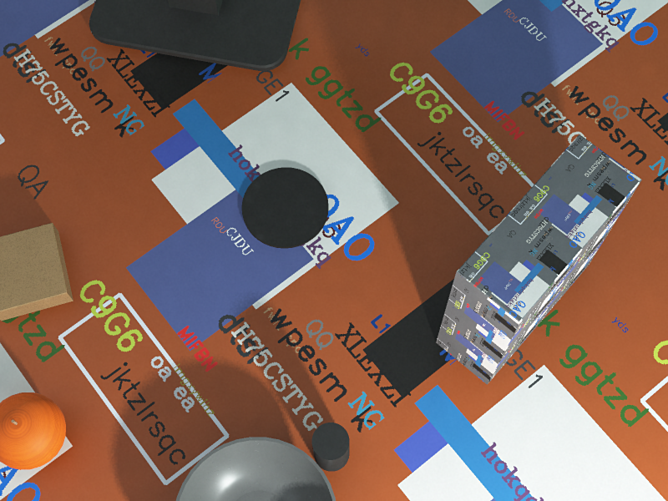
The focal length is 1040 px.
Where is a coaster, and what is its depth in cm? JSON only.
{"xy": [285, 207], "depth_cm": 105.3}
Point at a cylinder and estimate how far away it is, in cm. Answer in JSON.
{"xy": [331, 447], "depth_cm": 90.7}
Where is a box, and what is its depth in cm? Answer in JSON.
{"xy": [533, 257], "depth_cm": 81.9}
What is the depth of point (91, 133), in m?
1.091
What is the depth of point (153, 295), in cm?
102.5
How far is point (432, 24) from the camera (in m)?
1.134
